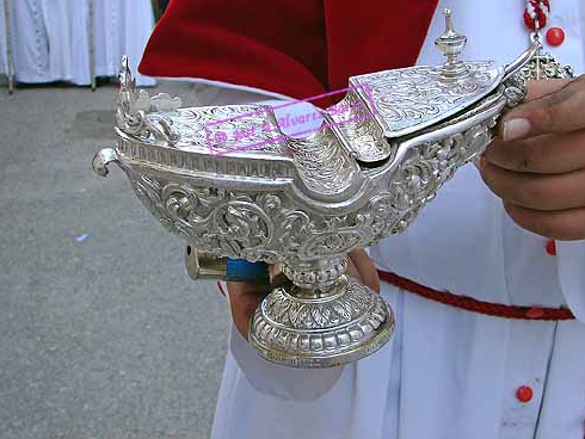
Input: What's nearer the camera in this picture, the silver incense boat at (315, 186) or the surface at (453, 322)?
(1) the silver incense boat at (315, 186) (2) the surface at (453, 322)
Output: 1
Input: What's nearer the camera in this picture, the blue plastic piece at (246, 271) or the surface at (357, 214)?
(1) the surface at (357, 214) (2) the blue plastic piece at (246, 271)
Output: 1
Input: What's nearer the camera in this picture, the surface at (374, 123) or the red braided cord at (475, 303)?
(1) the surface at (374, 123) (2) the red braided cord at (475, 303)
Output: 1
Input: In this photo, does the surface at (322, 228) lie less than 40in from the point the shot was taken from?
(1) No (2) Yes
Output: 2
